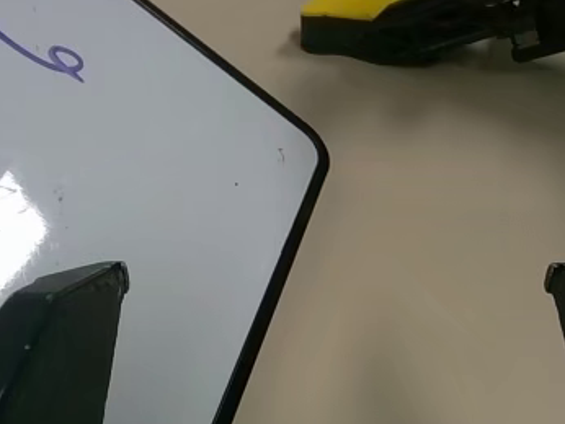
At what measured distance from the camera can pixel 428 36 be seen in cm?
27.2

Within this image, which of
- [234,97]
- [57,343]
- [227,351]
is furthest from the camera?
[234,97]

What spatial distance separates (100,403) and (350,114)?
0.644 feet

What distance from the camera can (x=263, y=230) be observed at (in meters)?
0.19

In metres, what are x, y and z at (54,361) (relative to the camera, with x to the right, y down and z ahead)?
(-0.026, 0.017, 0.072)

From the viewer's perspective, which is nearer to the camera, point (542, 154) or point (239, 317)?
point (239, 317)

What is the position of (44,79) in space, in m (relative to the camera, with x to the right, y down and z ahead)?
(-0.063, -0.035, 0.173)

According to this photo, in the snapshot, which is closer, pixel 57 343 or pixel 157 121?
pixel 57 343

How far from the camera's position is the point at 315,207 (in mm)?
226

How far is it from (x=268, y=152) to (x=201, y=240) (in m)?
0.05

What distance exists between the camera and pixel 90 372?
86 millimetres

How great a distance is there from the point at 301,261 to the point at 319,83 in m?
0.11

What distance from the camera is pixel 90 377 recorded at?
86 millimetres

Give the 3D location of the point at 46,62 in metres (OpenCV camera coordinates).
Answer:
(-0.064, -0.041, 0.176)

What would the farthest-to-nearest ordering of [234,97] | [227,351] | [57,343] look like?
[234,97], [227,351], [57,343]

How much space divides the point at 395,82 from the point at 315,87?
0.116 ft

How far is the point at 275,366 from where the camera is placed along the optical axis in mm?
180

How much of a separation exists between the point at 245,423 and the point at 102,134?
8.6cm

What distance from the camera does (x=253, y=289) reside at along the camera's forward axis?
17.5 centimetres

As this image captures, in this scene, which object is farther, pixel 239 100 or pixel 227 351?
pixel 239 100

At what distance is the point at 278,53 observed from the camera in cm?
30.6

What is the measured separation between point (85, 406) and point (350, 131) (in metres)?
0.19

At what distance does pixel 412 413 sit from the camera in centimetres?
16.7
